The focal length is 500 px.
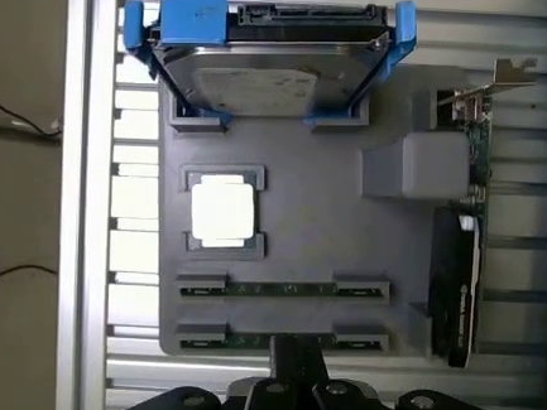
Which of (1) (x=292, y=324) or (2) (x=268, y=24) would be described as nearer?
(2) (x=268, y=24)

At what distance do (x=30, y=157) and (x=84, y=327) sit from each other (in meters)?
0.931

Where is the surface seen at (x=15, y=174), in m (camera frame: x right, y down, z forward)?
(-0.615, -0.072, 1.160)

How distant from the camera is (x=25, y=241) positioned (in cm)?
116.4

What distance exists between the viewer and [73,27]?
35.3 cm

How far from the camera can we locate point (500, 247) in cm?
36.1

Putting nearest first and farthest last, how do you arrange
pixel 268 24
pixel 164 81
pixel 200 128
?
pixel 268 24, pixel 164 81, pixel 200 128

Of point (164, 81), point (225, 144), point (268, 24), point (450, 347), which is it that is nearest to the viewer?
point (268, 24)

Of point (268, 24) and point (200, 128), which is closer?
point (268, 24)

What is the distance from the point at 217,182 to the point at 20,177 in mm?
997

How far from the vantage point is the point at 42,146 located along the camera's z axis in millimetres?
1161

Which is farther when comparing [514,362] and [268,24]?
[514,362]

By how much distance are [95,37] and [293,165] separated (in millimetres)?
173

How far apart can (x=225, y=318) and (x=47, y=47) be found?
1062 mm

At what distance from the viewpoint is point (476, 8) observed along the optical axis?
14.03 inches

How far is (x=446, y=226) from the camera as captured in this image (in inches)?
11.94

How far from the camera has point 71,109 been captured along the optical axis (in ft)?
1.159

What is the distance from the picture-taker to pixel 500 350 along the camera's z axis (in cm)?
36.3

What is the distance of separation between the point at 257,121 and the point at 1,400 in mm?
1183

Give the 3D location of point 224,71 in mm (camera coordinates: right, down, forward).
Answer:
(-23, -63, 232)

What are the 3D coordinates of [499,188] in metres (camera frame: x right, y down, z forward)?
(0.162, -0.012, 0.360)

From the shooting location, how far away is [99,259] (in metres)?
0.358

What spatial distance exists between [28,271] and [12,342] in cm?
17.9
